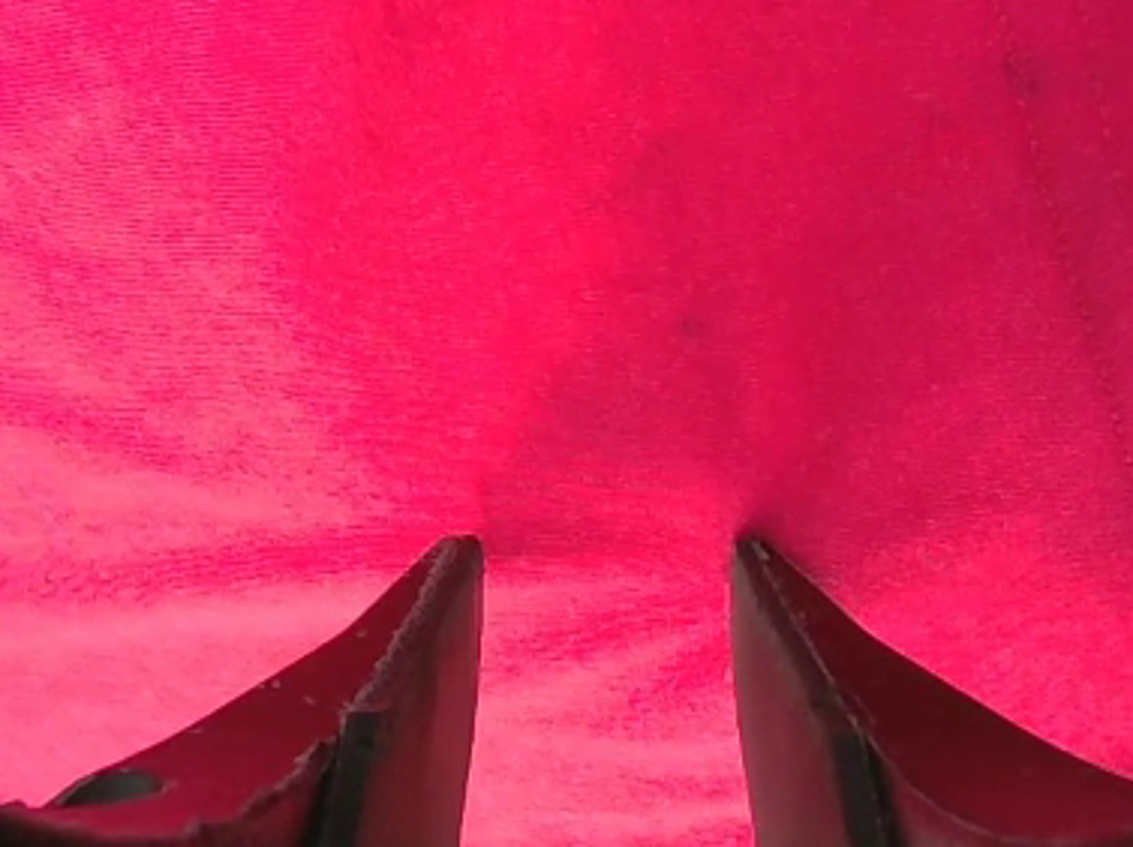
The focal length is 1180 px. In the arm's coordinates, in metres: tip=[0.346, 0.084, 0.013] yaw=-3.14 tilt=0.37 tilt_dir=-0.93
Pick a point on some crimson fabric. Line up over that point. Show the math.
Crimson fabric: pixel (253, 139)
Where the gripper would land: (607, 553)
Error right in the picture ≈ -0.038 m
Error up in the picture ≈ 0.053 m
Picture right, in the arm's axes = (cos(yaw), sin(yaw)) = (cos(-3.14), sin(-3.14)) = (-1.000, -0.002)
Picture up, in the arm's axes = (-sin(yaw), cos(yaw)) = (0.002, -1.000)
Move = error right × picture right + error up × picture up = -0.038 × (-1.000, -0.002) + 0.053 × (0.002, -1.000) = (0.038, -0.053) m
Goal = tip + move = (0.346, 0.084) + (0.038, -0.053) = (0.384, 0.031) m
Length of the move = √(0.038² + (-0.053)²) = 0.065 m
Lined up to begin with (within 0.02 m)? 0.065 ≥ 0.02, so no
